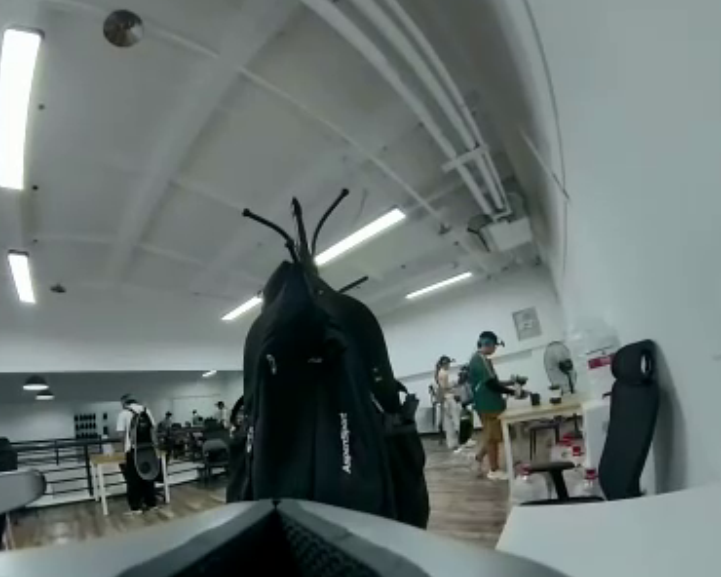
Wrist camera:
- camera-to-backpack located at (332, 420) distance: 0.5 meters
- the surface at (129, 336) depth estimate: 3.9 meters
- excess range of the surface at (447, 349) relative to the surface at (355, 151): 2.6 meters
